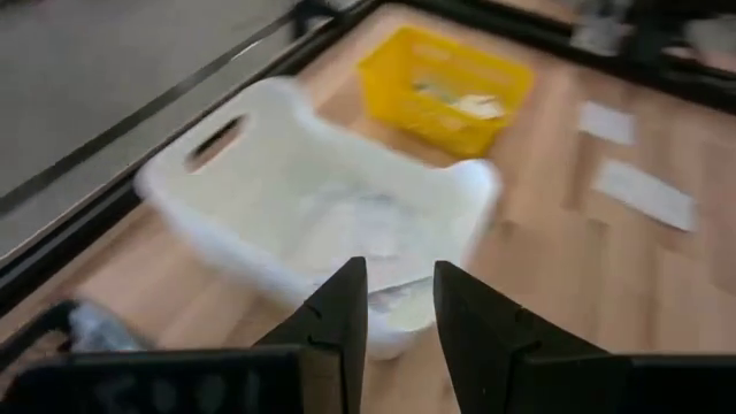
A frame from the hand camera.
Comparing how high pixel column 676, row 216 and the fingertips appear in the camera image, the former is higher.
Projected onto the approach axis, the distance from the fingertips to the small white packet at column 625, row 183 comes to 262 mm.
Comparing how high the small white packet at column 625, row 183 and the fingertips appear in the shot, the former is higher.
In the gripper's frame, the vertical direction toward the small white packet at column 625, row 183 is down.
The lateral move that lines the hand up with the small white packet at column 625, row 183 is 244 mm right.
